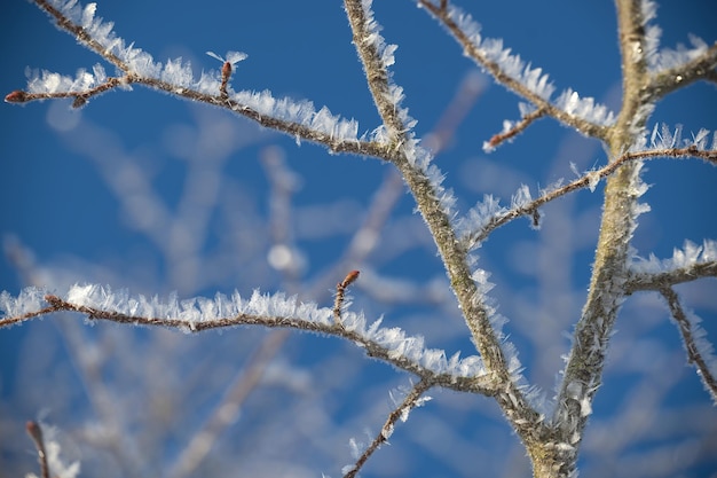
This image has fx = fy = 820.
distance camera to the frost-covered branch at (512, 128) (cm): 21.4
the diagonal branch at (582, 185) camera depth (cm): 19.3
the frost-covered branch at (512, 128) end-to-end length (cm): 1.9
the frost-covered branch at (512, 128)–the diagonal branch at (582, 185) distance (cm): 2.9
